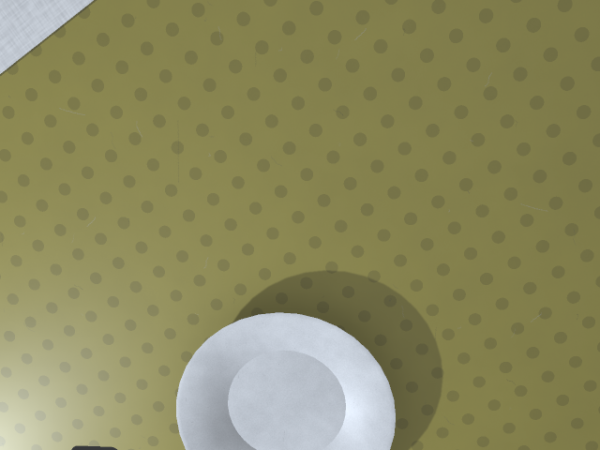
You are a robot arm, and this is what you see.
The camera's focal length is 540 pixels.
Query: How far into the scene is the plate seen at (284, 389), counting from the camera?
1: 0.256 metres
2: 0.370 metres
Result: 2
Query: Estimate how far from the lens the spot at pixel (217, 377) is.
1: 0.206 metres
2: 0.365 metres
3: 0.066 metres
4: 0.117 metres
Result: 2
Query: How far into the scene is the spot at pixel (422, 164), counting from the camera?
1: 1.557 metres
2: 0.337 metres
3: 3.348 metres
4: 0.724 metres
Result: 2
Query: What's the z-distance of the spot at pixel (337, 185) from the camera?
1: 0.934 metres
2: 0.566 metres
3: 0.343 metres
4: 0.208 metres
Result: 3
